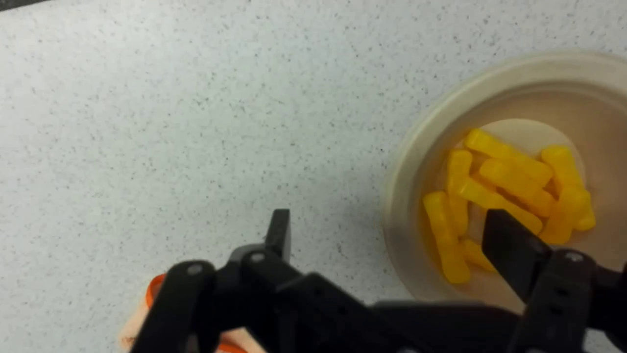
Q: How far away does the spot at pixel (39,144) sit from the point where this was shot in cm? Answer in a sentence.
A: In camera coordinates, the spot at pixel (39,144) has a depth of 22.8 cm.
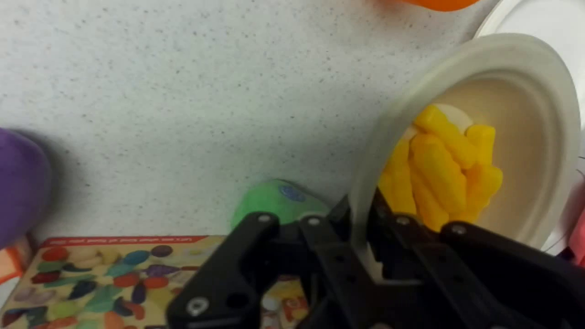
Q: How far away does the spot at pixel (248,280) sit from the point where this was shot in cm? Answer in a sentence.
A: In camera coordinates, the spot at pixel (248,280) has a depth of 9.4 cm.
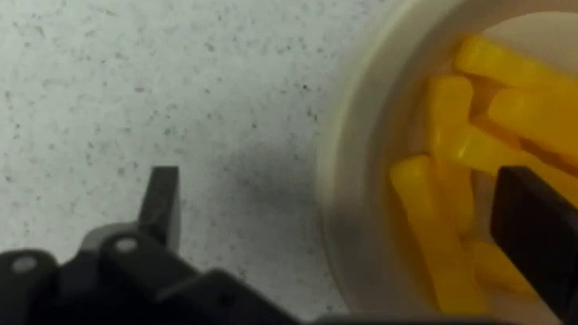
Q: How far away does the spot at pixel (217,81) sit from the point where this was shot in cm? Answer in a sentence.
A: In camera coordinates, the spot at pixel (217,81) has a depth of 18.7 cm.
